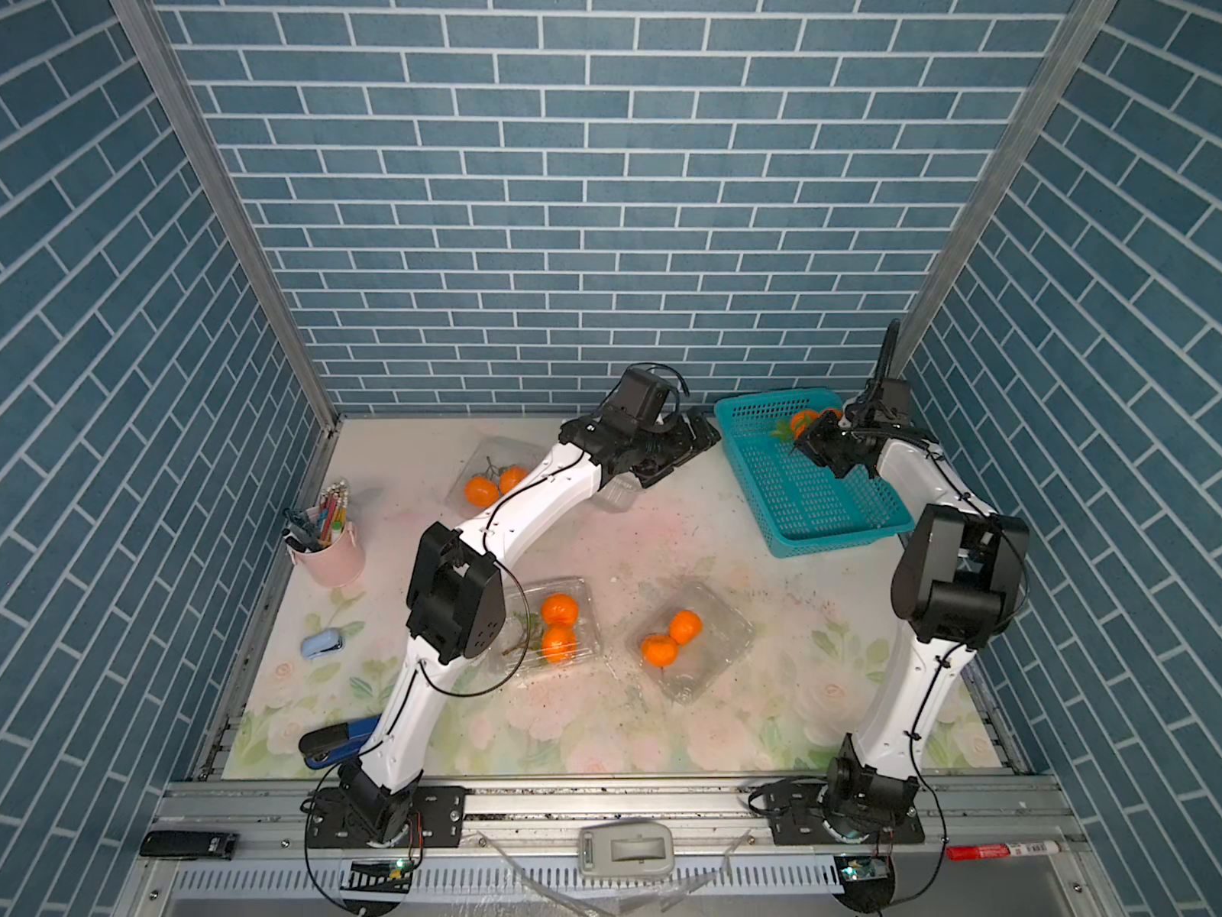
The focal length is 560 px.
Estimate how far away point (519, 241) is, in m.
0.962
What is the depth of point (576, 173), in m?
0.873
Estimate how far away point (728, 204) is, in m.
0.917
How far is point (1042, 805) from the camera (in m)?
0.789
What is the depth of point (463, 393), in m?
1.226
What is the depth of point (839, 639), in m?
0.919
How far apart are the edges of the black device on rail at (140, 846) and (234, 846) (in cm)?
11.2
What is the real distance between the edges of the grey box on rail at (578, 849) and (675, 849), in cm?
11.9
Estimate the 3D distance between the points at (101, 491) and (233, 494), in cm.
26.3
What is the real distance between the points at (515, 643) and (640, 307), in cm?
64.0
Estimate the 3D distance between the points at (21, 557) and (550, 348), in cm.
82.5
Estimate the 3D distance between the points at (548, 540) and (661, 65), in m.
0.756
